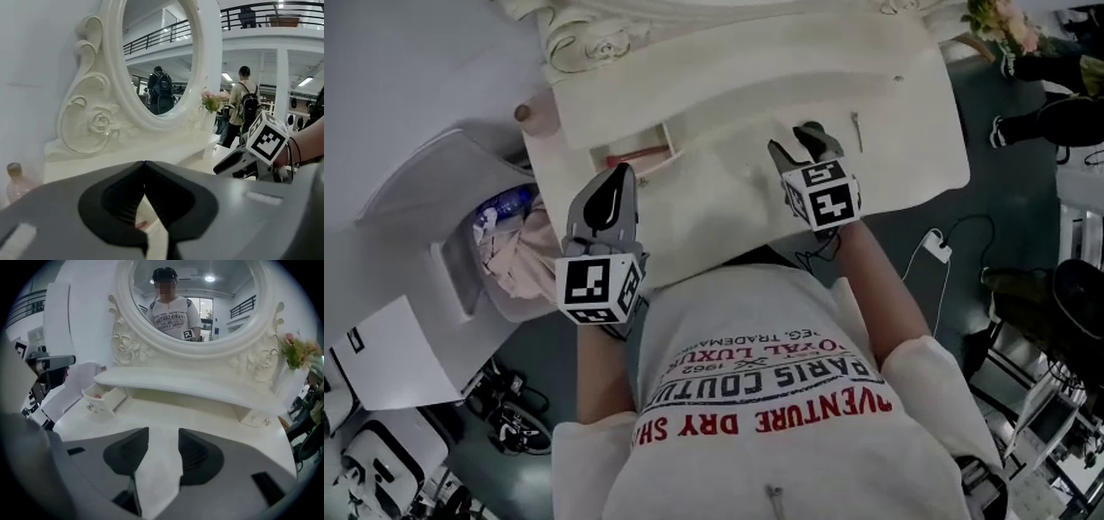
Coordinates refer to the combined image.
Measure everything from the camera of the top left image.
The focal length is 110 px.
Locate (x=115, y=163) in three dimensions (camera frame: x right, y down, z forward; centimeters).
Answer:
(-10.9, 8.4, 26.6)

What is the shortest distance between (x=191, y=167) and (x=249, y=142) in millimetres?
293

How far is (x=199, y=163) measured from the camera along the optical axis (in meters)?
0.514

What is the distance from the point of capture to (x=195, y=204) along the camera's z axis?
0.192ft

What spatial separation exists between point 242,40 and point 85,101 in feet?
11.055

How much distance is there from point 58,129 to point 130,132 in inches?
7.22

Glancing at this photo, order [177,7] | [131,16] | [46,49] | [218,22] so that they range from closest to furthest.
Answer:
1. [46,49]
2. [131,16]
3. [177,7]
4. [218,22]

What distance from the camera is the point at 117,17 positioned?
0.544 feet

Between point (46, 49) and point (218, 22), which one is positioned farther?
point (218, 22)

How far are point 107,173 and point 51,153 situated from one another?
205 mm

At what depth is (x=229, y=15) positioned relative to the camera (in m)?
2.005

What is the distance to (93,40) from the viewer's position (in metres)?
0.161

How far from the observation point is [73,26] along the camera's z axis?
141mm

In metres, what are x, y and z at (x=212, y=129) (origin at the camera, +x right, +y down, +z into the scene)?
(0.350, 0.005, 0.793)

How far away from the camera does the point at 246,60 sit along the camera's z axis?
2.729 metres

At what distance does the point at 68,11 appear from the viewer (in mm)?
116

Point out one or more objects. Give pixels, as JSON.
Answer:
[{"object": "pink bottle", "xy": [17, 179]}]

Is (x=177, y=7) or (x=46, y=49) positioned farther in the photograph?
(x=177, y=7)
